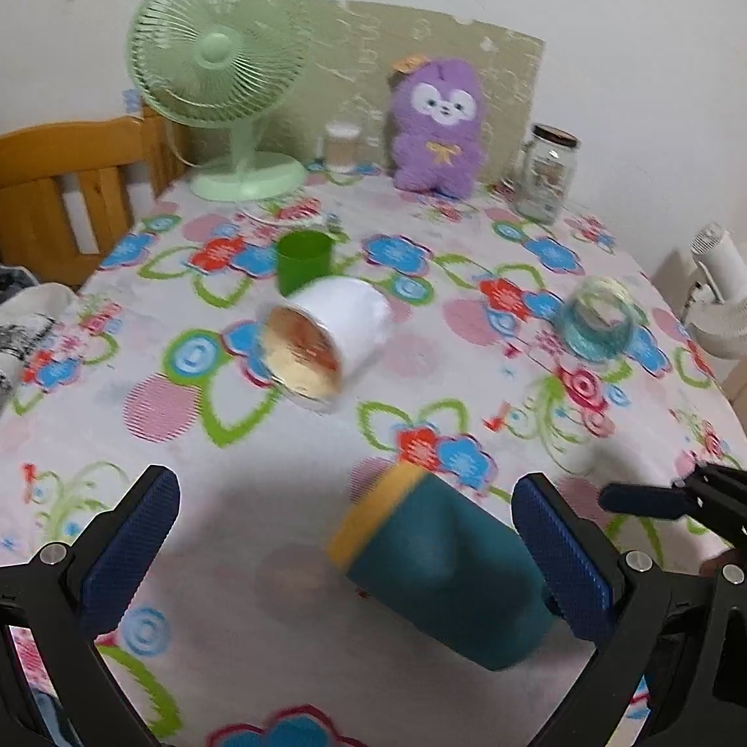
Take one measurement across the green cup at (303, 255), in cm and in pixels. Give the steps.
True size: about 6.0 cm
Edge pixels: (275, 271), (334, 240)
Size in the image = sqrt((334 - 275)^2 + (271 - 240)^2) = 67 px
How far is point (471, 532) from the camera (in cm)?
15.6
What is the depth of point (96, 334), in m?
0.306
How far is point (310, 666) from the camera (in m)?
0.155
